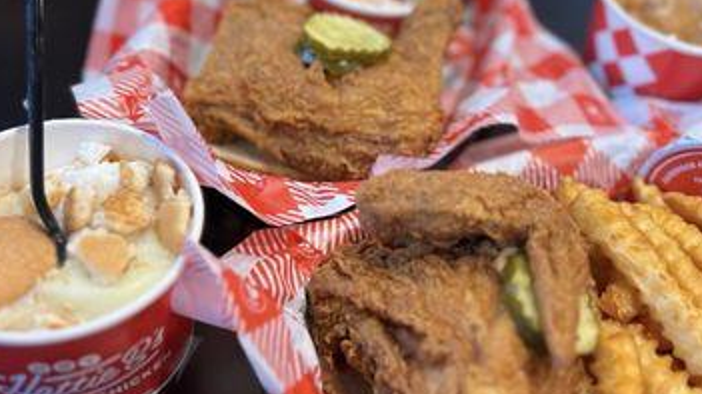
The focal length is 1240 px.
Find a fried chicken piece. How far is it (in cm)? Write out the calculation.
Location: (317, 101)
Edges: (187, 87), (441, 91)
Span in the image = sqrt((441 - 187)^2 + (91 - 87)^2) = 254 px
Real span ≈ 10.0 cm
Distance from the camera = focal length * real span / span in the image = 1240 * 10.0 / 254 = 48.8 cm
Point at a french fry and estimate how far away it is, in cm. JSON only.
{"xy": [651, 283], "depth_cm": 40.6}
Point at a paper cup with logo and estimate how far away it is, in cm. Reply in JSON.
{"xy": [71, 353], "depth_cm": 37.2}
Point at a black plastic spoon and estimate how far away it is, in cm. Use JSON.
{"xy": [37, 93], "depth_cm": 39.8}
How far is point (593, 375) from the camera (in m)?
0.399
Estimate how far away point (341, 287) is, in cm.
41.1
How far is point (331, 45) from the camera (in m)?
0.500
